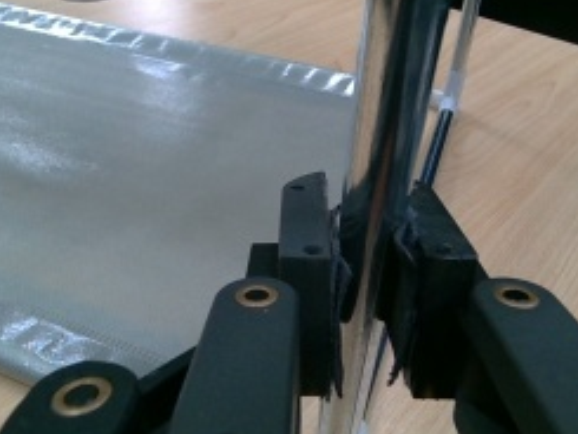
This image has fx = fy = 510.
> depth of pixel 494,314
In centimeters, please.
7.0 cm
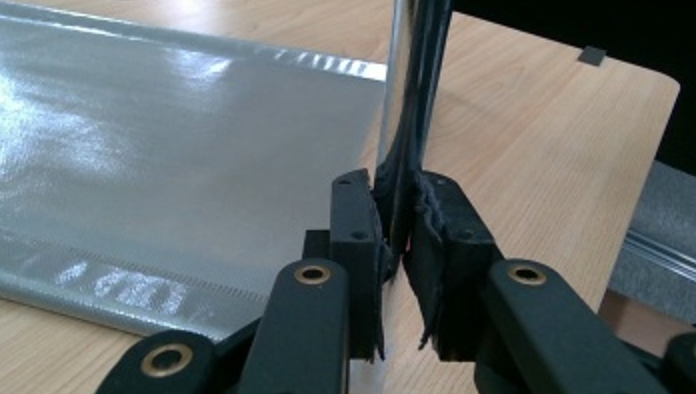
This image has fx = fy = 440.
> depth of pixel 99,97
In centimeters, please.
29.3 cm
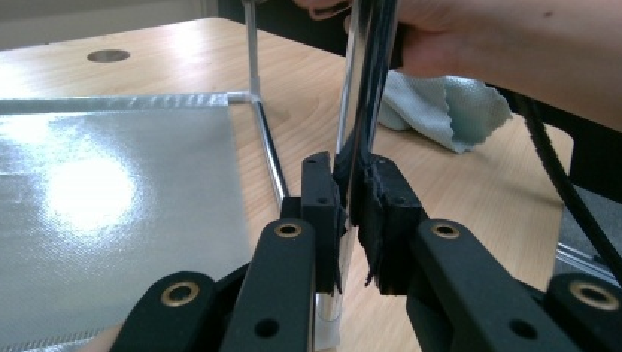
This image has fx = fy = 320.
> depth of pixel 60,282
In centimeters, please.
16.9 cm
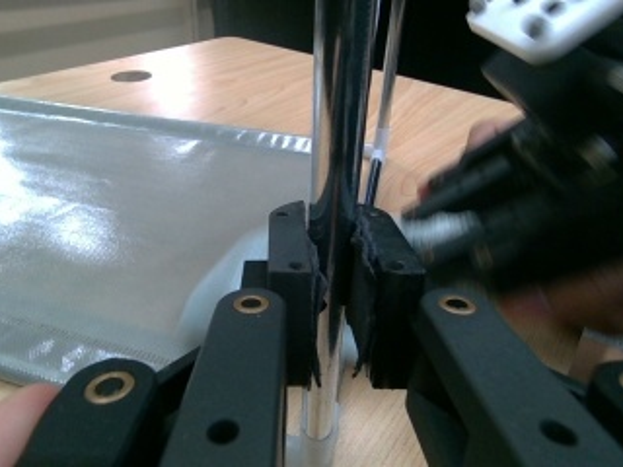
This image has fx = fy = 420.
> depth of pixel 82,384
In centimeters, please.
5.6 cm
